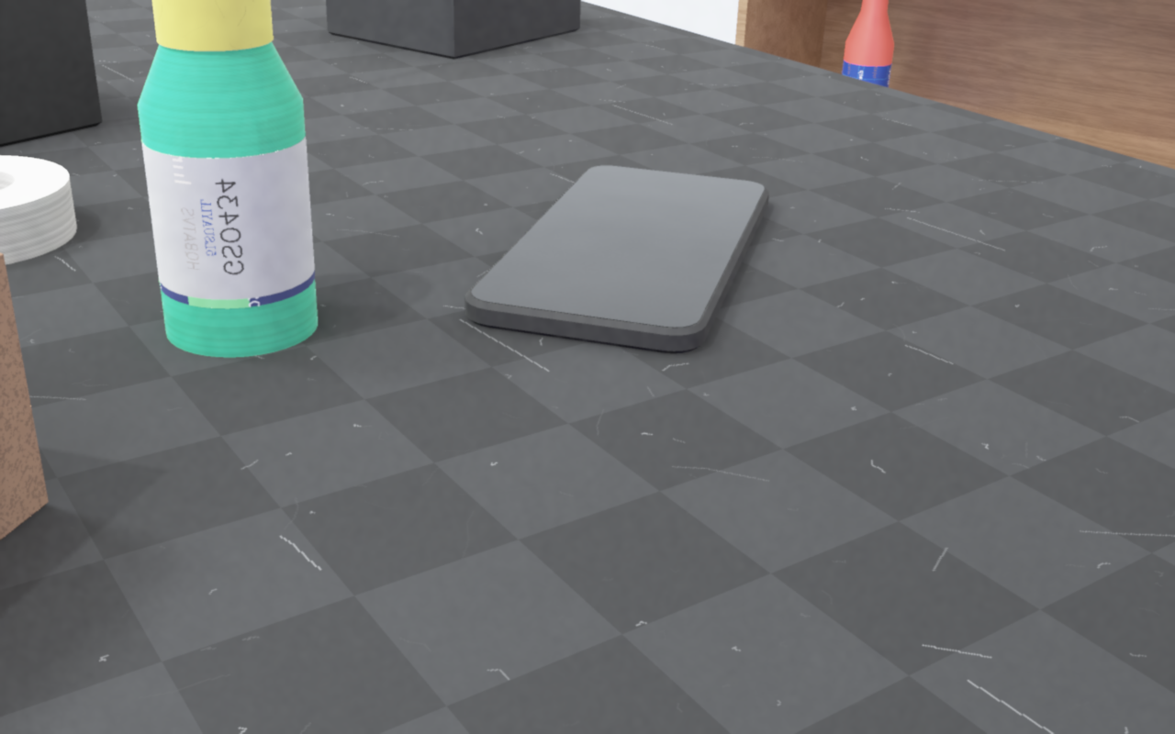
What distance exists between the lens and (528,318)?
0.370 meters

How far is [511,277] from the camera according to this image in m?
0.392

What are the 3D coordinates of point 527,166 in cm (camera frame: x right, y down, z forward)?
(-2.5, -8.5, 52.9)

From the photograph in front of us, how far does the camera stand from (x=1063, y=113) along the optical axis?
165.5 cm

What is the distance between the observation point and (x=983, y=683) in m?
0.236

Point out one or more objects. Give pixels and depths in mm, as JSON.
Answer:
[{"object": "bottle", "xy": [228, 182], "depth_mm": 331}]

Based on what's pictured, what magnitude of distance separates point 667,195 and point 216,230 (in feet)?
0.624

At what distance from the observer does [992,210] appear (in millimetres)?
496

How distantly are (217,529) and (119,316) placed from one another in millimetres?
128

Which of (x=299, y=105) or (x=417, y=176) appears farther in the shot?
(x=417, y=176)

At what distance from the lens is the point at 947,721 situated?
0.743 feet

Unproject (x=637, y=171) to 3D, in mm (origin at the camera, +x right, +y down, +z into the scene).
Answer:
(20, -78, 500)

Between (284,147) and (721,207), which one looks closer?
(284,147)

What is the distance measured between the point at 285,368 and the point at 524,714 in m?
0.156

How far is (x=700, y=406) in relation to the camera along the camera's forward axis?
0.335 m

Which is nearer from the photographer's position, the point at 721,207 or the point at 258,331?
the point at 258,331

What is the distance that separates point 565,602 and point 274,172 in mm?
152

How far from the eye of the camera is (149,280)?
0.402 metres
